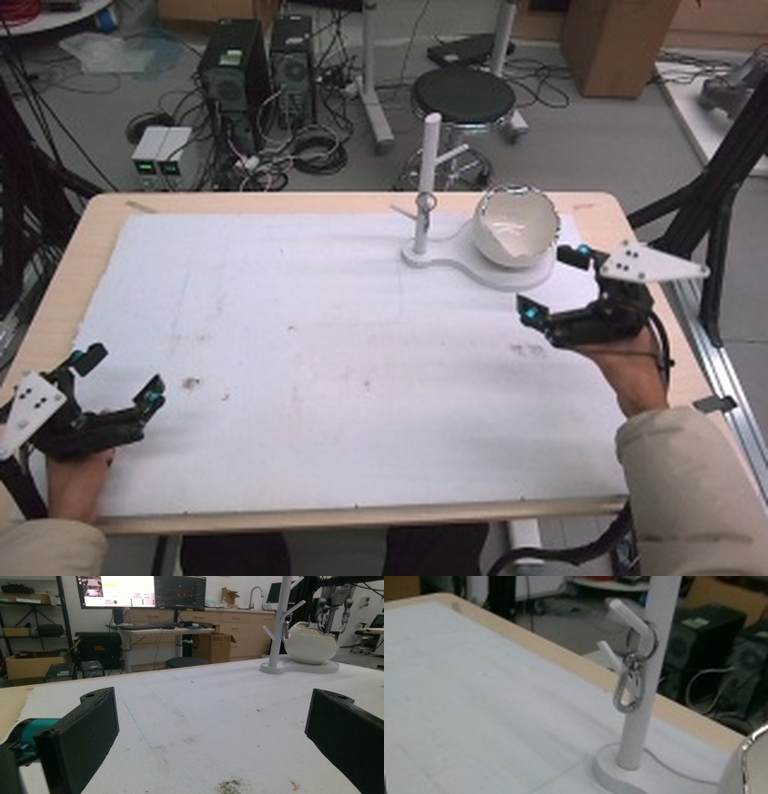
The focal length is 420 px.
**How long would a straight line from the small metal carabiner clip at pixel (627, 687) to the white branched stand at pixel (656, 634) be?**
Roughly 2.0 in.

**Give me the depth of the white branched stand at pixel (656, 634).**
Roughly 11.9 in.

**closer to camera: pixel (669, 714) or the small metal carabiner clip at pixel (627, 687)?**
The small metal carabiner clip at pixel (627, 687).

